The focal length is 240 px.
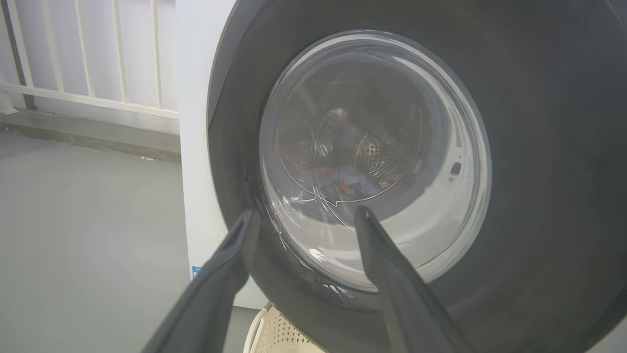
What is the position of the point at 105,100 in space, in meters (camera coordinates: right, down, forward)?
(-1.099, -0.463, 1.194)

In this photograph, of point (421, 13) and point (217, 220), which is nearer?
point (421, 13)

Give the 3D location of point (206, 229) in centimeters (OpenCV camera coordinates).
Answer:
(-22.3, 8.3, 48.5)

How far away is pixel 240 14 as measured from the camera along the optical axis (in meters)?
0.286

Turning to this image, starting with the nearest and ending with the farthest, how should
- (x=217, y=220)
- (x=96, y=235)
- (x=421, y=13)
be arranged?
(x=421, y=13) < (x=217, y=220) < (x=96, y=235)

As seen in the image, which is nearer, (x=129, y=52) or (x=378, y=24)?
(x=378, y=24)

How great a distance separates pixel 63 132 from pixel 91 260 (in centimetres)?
102.0

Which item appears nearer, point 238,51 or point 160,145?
point 238,51

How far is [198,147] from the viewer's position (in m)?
0.410

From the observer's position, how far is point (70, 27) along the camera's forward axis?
102.2cm

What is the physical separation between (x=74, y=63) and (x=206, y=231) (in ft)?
4.439

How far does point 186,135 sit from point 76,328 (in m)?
0.507

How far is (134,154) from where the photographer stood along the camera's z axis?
1312mm

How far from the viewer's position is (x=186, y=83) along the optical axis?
0.364 m

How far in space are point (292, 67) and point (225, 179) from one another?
0.673 feet

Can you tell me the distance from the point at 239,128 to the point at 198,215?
21.1 centimetres

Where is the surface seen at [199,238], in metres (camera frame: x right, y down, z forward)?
(-0.244, 0.104, 0.496)

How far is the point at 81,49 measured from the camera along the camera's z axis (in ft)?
3.513

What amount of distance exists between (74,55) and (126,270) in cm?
117.6

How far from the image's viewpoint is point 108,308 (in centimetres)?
54.2

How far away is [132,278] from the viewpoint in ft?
2.069

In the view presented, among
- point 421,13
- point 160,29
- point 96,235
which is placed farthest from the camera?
point 160,29

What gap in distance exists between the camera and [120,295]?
1.897ft
